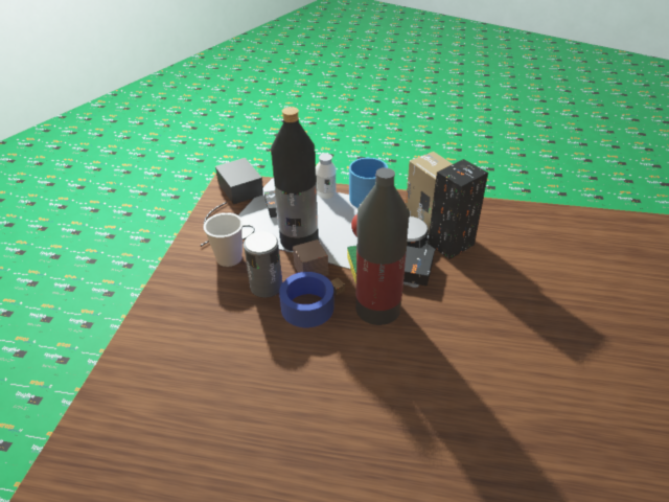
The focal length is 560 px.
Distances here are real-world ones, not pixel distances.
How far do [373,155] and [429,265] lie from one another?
1853 millimetres

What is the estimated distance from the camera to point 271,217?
1.306m

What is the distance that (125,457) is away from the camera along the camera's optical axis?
85.9 cm

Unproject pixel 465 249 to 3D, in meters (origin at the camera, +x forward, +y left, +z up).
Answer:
(1.209, -0.284, 0.003)

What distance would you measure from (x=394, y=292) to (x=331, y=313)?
13.8 centimetres

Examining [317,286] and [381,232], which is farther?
[317,286]

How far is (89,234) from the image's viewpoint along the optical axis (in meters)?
2.442

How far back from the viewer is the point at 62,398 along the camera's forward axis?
1.804m

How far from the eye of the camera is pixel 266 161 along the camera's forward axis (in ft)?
9.439

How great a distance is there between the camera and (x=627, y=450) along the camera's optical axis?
0.858m

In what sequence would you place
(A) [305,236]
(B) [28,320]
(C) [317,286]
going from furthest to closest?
(B) [28,320], (A) [305,236], (C) [317,286]

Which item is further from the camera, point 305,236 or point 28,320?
point 28,320

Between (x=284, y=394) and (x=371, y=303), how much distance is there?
0.225 meters

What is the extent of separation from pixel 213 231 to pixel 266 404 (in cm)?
41.4

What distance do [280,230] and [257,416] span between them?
1.403 ft

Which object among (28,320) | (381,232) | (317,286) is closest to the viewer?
(381,232)

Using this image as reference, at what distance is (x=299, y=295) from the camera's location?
111.8 cm

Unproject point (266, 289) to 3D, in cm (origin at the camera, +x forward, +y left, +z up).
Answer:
(109.4, 13.4, -7.5)

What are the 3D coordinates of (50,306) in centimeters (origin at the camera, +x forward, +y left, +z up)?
(211.5, 107.4, -21.2)

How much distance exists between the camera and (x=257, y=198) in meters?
1.369

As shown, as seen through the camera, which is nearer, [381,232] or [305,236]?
[381,232]

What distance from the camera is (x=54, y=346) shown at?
6.458ft

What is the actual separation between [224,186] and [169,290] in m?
0.341
